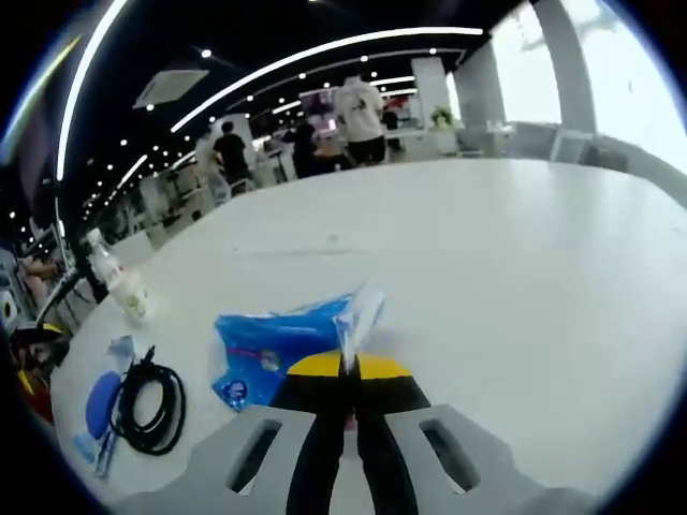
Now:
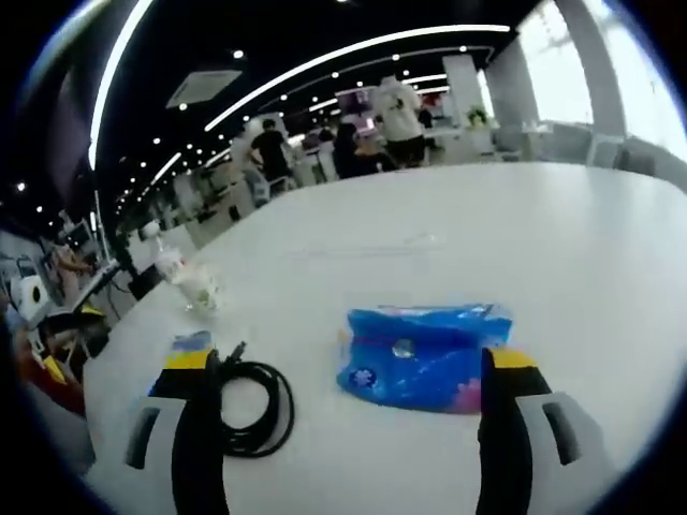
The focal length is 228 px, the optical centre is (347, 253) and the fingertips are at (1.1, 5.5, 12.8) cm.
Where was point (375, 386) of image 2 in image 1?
[244, 400]
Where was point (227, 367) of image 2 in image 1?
[139, 369]
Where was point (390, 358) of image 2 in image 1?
[259, 370]
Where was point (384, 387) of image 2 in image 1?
[252, 401]
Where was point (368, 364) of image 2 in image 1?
[241, 376]
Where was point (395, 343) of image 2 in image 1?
[261, 354]
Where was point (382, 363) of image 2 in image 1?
[253, 375]
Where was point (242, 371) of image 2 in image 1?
[152, 373]
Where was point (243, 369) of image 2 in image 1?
[152, 372]
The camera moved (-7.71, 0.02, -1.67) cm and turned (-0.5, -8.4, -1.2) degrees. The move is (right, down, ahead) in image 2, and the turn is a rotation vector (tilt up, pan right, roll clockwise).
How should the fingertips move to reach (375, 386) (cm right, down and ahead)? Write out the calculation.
Same point in image 1: (244, 400)
Lens distortion: too large to triangulate
Depth: about 15.3 cm
Right of the camera: about 2.1 cm
Down from the camera: about 10.3 cm
Offset = (right, down, depth) - fingertips = (2.1, 10.3, 15.3) - (1.1, 5.5, 12.8) = (1.0, 4.8, 2.5) cm
If I closed now, would that point be between the fingertips? no
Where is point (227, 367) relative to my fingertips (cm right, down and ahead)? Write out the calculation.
Same point in image 1: (139, 369)
Lens distortion: too large to triangulate
Depth: about 19.1 cm
Right of the camera: about -12.6 cm
Down from the camera: about 11.9 cm
Offset = (right, down, depth) - fingertips = (-12.6, 11.9, 19.1) - (1.1, 5.5, 12.8) = (-13.7, 6.4, 6.3) cm
If I closed now, would that point be between the fingertips? no
